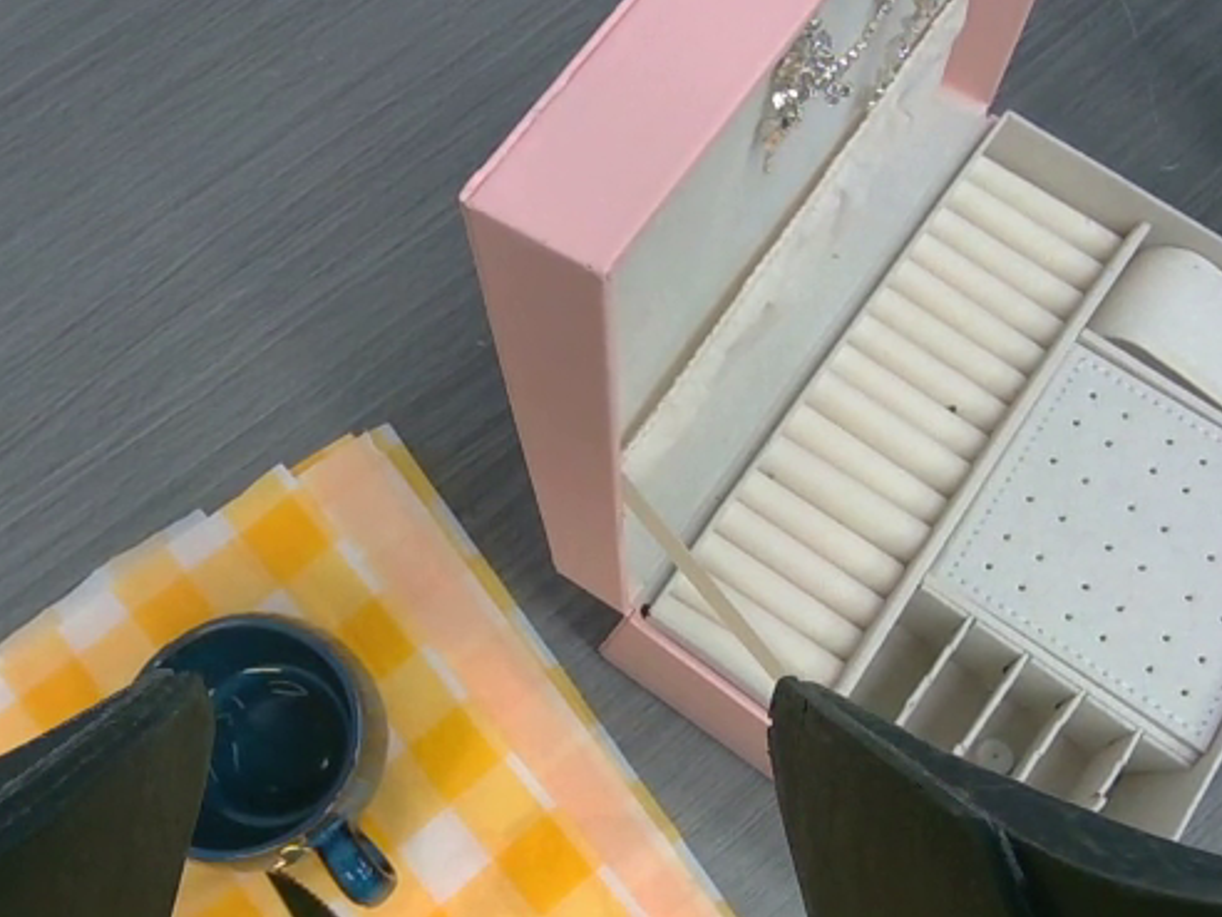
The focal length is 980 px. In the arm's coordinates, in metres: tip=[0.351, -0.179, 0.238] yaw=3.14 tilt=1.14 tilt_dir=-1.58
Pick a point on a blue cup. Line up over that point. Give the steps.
Blue cup: pixel (299, 716)
Going straight down, the gripper lands at: (490, 779)
Offset right in the image ≈ -0.070 m
Offset up in the image ≈ 0.023 m
Image right, in the arm's axes = (cos(yaw), sin(yaw)) = (cos(3.14), sin(3.14)) = (-1.000, 0.002)
Image up, in the arm's axes = (-sin(yaw), cos(yaw)) = (-0.002, -1.000)
Move = offset right * image right + offset up * image up = -0.070 * (-1.000, 0.002) + 0.023 * (-0.002, -1.000) = (0.070, -0.023) m
Target = tip + move = (0.351, -0.179) + (0.070, -0.023) = (0.421, -0.202) m
Length of the move = sqrt(0.070^2 + (-0.023)^2) = 0.074 m
Lined up to begin with (within 0.02 m)? 0.074 >= 0.02, so no
